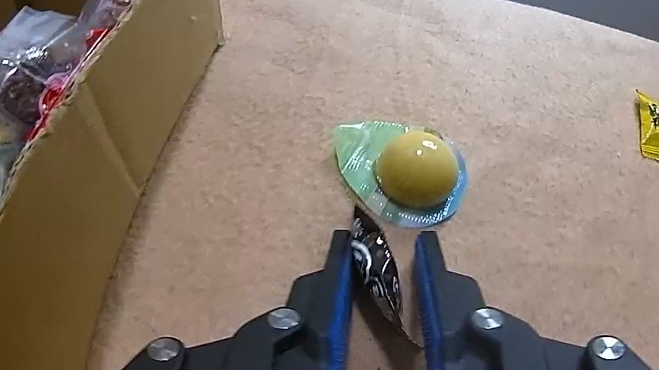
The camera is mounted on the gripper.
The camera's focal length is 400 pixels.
**Question:** How much is the width of the yellow jelly cup? Tell me briefly.
**Answer:** Best guess: 2.7 cm.

**Question:** How far away from the viewer does the yellow jelly cup sit? Tell me briefly.
**Answer:** Around 12.9 cm.

**Question:** nearer the camera? the black snack packet or the cardboard box
Tell me briefly.
**Answer:** The closer one is the cardboard box.

